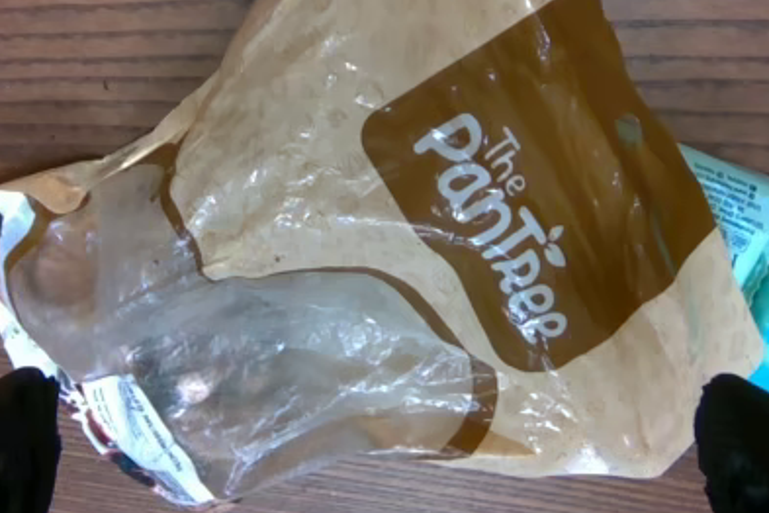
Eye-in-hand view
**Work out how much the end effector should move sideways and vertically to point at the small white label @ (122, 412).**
Left 3.2 inches, down 2.8 inches.

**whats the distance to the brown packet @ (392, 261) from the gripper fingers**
1.9 inches.

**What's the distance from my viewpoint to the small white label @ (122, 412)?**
7.4 inches.

